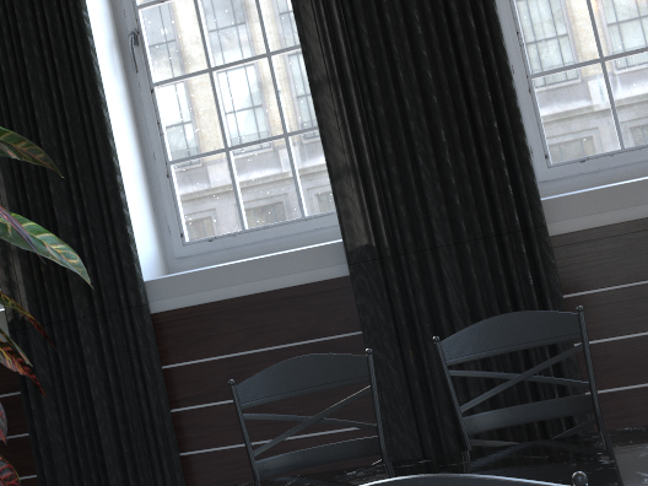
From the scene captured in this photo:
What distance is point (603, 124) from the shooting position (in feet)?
13.8

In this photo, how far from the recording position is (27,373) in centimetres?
408

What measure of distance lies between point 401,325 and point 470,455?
139 centimetres

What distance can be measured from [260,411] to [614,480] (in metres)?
2.21

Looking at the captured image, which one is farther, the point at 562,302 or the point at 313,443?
the point at 313,443

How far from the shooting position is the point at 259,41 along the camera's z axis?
450 centimetres

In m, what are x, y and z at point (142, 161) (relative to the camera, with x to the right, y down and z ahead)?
(-0.78, -0.35, 4.64)

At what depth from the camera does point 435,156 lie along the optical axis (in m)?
3.94

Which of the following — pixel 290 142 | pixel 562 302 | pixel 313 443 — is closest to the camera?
pixel 562 302

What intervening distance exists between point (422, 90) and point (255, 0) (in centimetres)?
94

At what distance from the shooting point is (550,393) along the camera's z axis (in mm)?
3911

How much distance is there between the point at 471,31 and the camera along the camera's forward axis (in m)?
3.86

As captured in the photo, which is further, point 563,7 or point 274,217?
point 274,217

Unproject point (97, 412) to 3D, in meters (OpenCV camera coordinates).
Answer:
(-0.89, 0.67, 4.28)

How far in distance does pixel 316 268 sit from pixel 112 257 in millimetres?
804

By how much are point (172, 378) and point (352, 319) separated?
773 mm

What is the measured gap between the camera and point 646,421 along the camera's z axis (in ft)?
12.8

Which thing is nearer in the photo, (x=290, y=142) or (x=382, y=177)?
(x=382, y=177)

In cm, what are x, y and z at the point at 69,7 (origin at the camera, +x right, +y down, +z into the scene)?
(-102, -94, 425)

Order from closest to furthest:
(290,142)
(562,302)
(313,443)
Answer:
(562,302) → (313,443) → (290,142)

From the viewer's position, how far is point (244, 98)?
453 centimetres

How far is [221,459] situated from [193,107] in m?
1.46

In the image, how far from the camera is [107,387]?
169 inches
